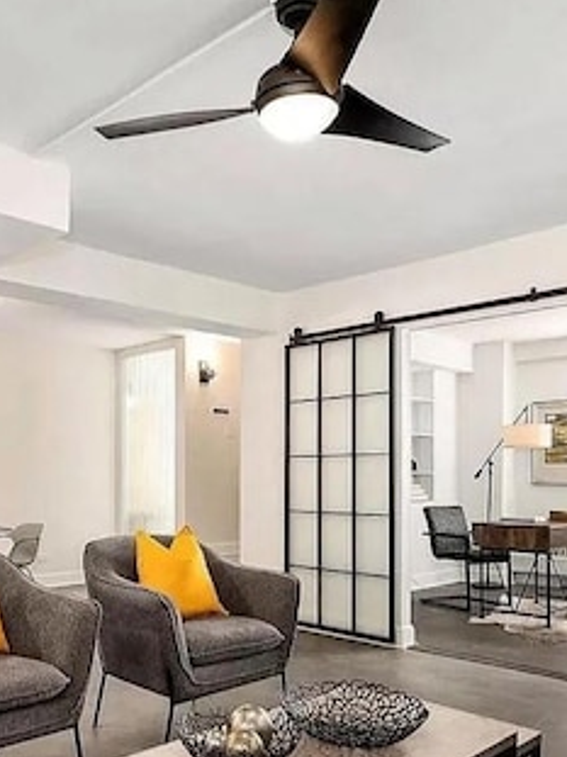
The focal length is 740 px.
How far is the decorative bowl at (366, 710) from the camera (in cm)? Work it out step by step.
Opposite edges: (287, 712), (429, 712)
Physical size ≈ 38.1 cm
Size in pixels = 429 − 287 = 142 px
Depth = focal length × physical size / size in pixels = 740 × 38.1 / 142 = 198.5 cm
